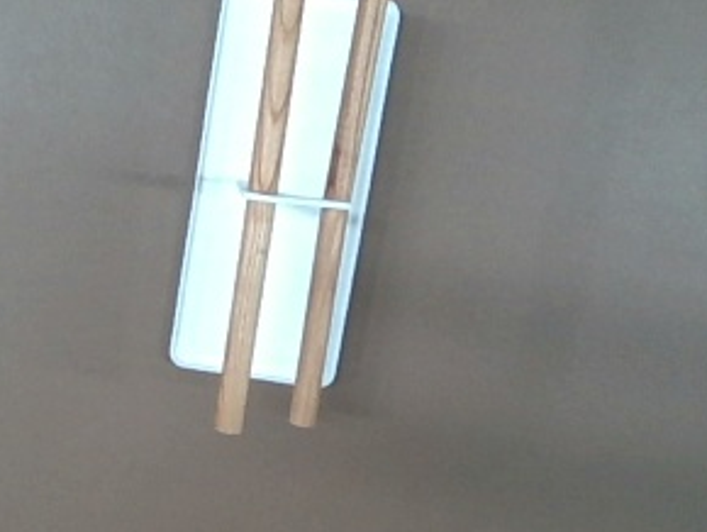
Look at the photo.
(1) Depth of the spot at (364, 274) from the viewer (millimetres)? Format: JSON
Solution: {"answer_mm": 601}
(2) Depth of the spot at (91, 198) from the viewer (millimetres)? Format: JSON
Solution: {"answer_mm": 574}
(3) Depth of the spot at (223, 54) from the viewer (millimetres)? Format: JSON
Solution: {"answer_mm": 567}
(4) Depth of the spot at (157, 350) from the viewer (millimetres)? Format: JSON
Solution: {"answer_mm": 590}
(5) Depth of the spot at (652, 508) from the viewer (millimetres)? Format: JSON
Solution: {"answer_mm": 643}
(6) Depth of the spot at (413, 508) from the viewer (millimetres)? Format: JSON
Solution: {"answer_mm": 624}
